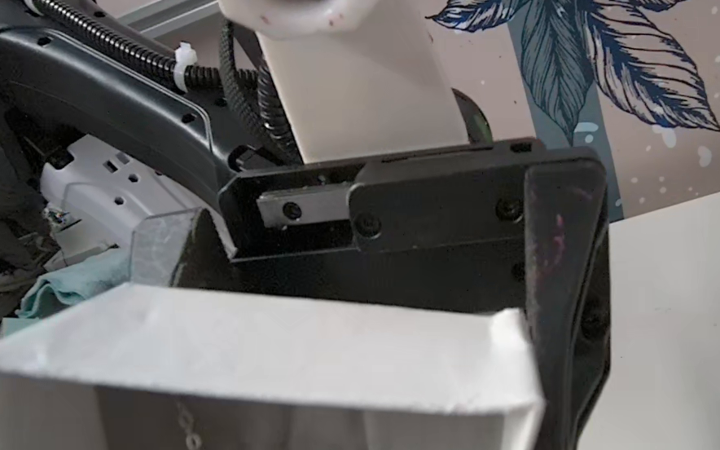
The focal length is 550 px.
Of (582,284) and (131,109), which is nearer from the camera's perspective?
(582,284)

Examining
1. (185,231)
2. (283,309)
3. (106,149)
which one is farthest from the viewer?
(106,149)

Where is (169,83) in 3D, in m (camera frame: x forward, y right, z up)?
(0.325, -0.091, 0.065)

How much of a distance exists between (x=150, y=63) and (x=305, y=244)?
0.188 metres

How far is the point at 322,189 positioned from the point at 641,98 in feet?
1.918

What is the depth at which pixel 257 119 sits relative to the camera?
30.3 cm

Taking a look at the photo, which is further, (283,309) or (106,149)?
(106,149)

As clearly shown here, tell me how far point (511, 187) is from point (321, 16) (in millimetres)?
59

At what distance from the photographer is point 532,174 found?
5.37 inches

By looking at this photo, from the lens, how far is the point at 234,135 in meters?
0.300

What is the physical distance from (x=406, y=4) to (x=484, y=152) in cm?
4.3

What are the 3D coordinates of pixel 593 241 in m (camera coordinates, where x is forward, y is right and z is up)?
(0.121, 0.055, -0.003)

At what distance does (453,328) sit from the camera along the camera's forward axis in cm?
9.7

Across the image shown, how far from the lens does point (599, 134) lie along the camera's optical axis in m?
0.655

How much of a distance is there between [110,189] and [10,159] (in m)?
0.051

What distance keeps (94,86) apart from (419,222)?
0.236 metres

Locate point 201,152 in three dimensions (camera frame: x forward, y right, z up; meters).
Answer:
(0.303, -0.073, 0.031)

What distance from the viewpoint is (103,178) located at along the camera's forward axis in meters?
0.417

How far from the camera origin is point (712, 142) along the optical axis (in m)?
0.625

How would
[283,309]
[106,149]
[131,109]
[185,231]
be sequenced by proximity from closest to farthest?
1. [283,309]
2. [185,231]
3. [131,109]
4. [106,149]

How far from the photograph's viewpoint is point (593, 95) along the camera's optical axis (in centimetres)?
63.6

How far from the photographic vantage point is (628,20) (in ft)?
1.937
